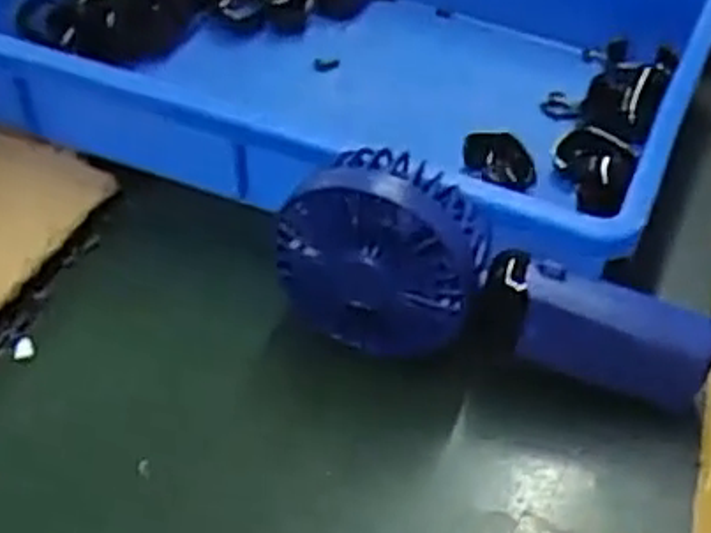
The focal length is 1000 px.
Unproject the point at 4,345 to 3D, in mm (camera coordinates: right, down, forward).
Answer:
(-156, 35, 453)

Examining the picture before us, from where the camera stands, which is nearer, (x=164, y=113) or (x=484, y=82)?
(x=164, y=113)

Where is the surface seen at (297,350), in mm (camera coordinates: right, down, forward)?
(-25, 37, 439)

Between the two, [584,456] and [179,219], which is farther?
[179,219]

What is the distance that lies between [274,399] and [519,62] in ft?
0.969

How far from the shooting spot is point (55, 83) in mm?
488

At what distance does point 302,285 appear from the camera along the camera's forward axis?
427 mm

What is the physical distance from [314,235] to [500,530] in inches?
5.42

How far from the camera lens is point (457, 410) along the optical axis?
0.415 m

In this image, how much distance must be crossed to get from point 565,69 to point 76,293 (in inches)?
12.58

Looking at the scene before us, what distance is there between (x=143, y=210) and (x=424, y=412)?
192 mm

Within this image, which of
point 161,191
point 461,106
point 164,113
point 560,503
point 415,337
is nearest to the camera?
point 560,503

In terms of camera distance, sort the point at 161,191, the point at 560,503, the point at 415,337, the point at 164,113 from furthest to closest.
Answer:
the point at 161,191
the point at 164,113
the point at 415,337
the point at 560,503

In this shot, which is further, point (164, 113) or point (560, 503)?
point (164, 113)

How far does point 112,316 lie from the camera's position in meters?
0.470

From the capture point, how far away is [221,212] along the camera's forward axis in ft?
1.635

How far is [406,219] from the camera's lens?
0.387 metres

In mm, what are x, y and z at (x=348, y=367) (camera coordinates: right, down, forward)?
(-3, 44, 431)

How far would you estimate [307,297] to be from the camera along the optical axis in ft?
1.413

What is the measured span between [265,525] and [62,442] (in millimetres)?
97

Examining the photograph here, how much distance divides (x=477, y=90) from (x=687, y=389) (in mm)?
267

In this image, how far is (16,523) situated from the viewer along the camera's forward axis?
1.246 feet

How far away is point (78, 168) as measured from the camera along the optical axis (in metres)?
0.520
